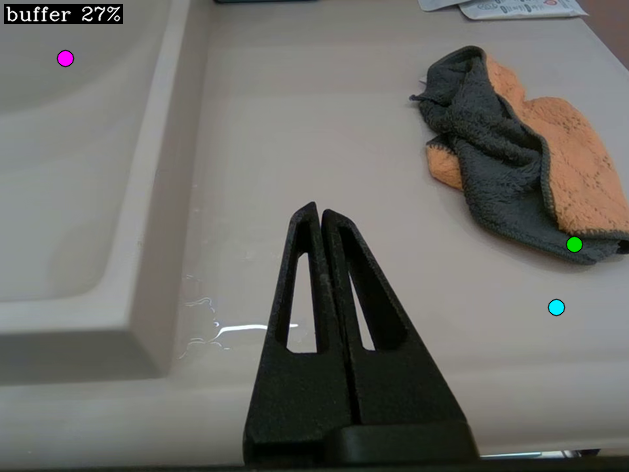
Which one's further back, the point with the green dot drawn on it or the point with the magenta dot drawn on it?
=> Given the point with the green dot drawn on it and the point with the magenta dot drawn on it, the farther one from the lens is the point with the magenta dot drawn on it.
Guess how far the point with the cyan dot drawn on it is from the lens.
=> The distance between the camera and the point with the cyan dot drawn on it comes out to 251 mm.
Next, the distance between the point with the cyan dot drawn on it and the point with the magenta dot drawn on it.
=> The vector from the point with the cyan dot drawn on it to the point with the magenta dot drawn on it has a length of 431 mm.
